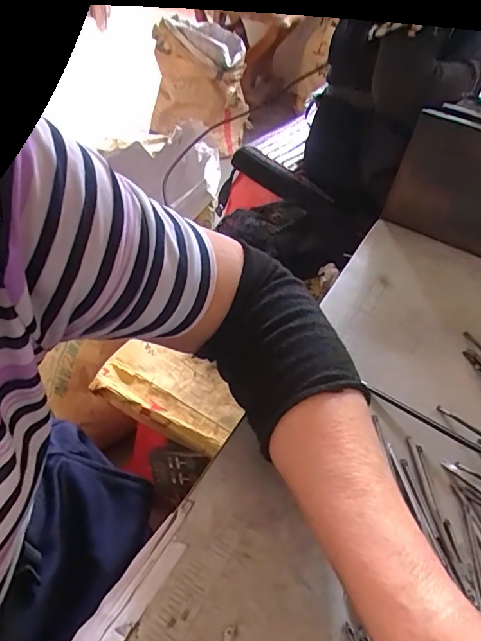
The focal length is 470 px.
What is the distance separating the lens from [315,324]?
0.268m

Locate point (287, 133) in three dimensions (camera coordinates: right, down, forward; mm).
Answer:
(94, -380, 953)

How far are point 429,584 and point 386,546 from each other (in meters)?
0.019

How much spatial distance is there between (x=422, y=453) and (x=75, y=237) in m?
0.251

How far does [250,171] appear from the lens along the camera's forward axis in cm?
90.9

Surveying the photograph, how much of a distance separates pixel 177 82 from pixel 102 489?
1512mm

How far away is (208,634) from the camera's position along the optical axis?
0.232 meters

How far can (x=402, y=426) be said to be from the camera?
326mm

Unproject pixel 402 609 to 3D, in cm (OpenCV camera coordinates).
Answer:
(5.8, 10.3, 16.8)

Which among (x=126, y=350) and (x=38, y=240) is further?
(x=126, y=350)

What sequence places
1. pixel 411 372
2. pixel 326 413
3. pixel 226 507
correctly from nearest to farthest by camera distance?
pixel 326 413, pixel 226 507, pixel 411 372

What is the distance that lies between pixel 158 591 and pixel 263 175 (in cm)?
77.4

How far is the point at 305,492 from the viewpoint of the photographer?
0.730 feet

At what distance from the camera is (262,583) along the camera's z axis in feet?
0.826

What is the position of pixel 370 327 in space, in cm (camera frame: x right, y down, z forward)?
(11.4, 0.6, 41.2)

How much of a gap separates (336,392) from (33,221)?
165mm

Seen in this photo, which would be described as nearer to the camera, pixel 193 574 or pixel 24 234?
pixel 24 234

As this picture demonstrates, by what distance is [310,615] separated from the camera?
243 mm

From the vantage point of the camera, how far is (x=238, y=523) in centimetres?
27.2

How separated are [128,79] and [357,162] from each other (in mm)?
1153

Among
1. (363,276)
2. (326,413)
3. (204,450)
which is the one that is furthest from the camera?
(204,450)

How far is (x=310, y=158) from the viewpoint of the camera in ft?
2.923

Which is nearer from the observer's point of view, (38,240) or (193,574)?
(38,240)
